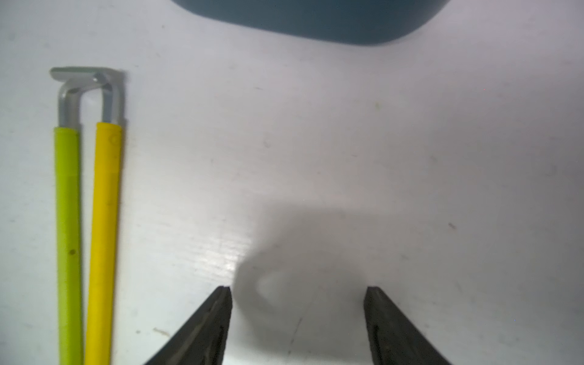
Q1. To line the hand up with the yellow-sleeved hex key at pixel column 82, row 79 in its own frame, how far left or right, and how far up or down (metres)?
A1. left 0.112 / up 0.085

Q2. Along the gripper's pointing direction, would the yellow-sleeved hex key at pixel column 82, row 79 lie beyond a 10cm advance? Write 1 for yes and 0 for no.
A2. 0

